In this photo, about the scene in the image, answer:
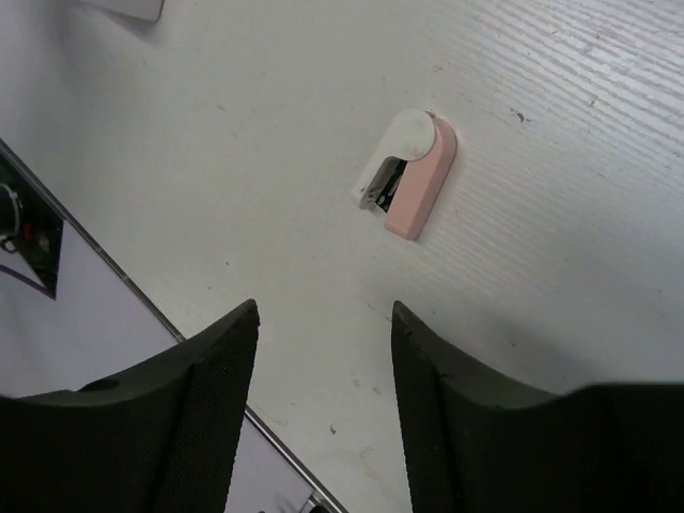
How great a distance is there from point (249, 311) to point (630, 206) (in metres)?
0.174

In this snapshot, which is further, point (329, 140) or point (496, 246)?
point (329, 140)

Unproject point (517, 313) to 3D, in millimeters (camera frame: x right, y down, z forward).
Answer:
(94, 27, 224)

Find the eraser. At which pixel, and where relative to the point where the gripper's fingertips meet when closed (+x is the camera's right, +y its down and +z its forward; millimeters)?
(406, 173), offset (40, -63, 69)

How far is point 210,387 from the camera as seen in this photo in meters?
0.097

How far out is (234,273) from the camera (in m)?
0.341

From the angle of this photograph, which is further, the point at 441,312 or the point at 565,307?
the point at 441,312

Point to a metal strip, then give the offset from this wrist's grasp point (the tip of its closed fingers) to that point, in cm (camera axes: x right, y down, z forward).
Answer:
(151,306), offset (-18.5, 2.7, 26.8)

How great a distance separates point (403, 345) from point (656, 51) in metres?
0.168

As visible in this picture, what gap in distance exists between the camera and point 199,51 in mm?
318

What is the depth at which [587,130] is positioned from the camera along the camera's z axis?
192 mm

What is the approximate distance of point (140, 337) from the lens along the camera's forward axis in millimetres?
436

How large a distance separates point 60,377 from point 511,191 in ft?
2.047

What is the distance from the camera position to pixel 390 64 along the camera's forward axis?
0.781ft

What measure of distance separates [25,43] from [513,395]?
609 mm

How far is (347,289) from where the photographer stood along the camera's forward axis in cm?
28.2

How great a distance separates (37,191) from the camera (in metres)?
0.507

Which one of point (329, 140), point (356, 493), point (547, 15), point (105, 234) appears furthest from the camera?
point (105, 234)

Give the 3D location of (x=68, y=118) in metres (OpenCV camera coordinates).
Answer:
(-0.290, -0.154, 0.439)
